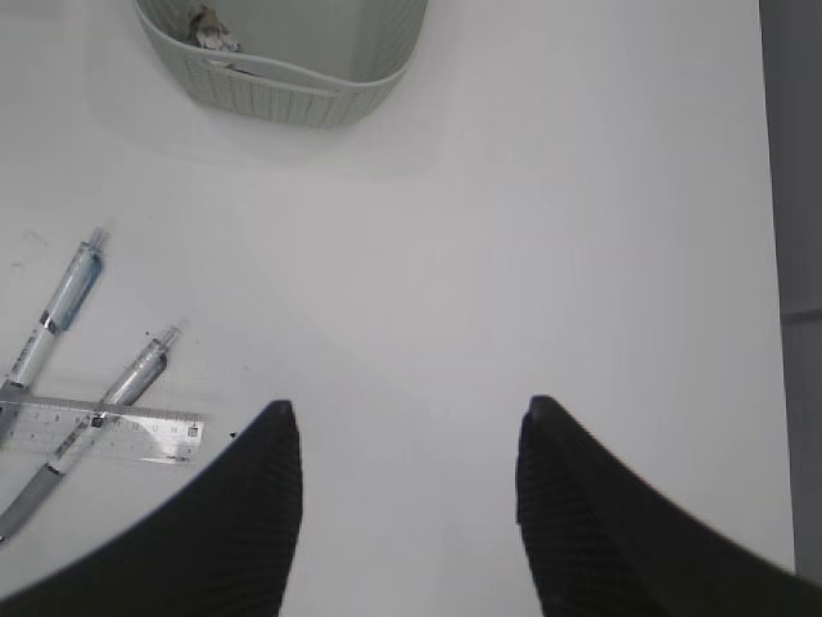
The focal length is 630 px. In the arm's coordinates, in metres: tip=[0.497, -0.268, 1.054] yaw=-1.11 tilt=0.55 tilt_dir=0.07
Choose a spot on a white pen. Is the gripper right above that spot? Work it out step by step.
White pen: pixel (149, 365)
Spot straight below the gripper: (298, 358)
Error right in the picture ≈ -0.084 m
Error up in the picture ≈ -0.002 m
Picture right, in the arm's axes = (cos(yaw), sin(yaw)) = (cos(-1.11), sin(-1.11)) = (0.445, -0.896)
Picture up, in the arm's axes = (-sin(yaw), cos(yaw)) = (0.896, 0.445)
Move = error right * picture right + error up * picture up = -0.084 * (0.445, -0.896) + (-0.002) * (0.896, 0.445) = (-0.039, 0.074) m
Target = tip + move = (0.497, -0.268) + (-0.039, 0.074) = (0.458, -0.194) m
Distance to move = sqrt((-0.039)^2 + 0.074^2) = 0.084 m
Lined up (within 0.02 m)? 0.084 >= 0.02, so no
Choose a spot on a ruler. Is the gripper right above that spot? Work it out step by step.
Ruler: pixel (135, 433)
Spot straight below the gripper: (298, 358)
Error right in the picture ≈ -0.089 m
Error up in the picture ≈ -0.040 m
Picture right, in the arm's axes = (cos(yaw), sin(yaw)) = (cos(-1.11), sin(-1.11)) = (0.445, -0.896)
Picture up, in the arm's axes = (-sin(yaw), cos(yaw)) = (0.896, 0.445)
Move = error right * picture right + error up * picture up = -0.089 * (0.445, -0.896) + (-0.040) * (0.896, 0.445) = (-0.075, 0.062) m
Target = tip + move = (0.497, -0.268) + (-0.075, 0.062) = (0.422, -0.206) m
Distance to move = sqrt((-0.075)^2 + 0.062^2) = 0.097 m
Lined up (within 0.02 m)? 0.097 >= 0.02, so no
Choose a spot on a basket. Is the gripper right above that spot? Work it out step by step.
Basket: pixel (306, 86)
Spot straight below the gripper: (298, 358)
Error right in the picture ≈ -0.001 m
Error up in the picture ≈ 0.147 m
Picture right, in the arm's axes = (cos(yaw), sin(yaw)) = (cos(-1.11), sin(-1.11)) = (0.445, -0.896)
Picture up, in the arm's axes = (-sin(yaw), cos(yaw)) = (0.896, 0.445)
Move = error right * picture right + error up * picture up = -0.001 * (0.445, -0.896) + 0.147 * (0.896, 0.445) = (0.131, 0.066) m
Target = tip + move = (0.497, -0.268) + (0.131, 0.066) = (0.628, -0.202) m
Distance to move = sqrt(0.131^2 + 0.066^2) = 0.147 m
Lined up (within 0.02 m)? 0.147 >= 0.02, so no
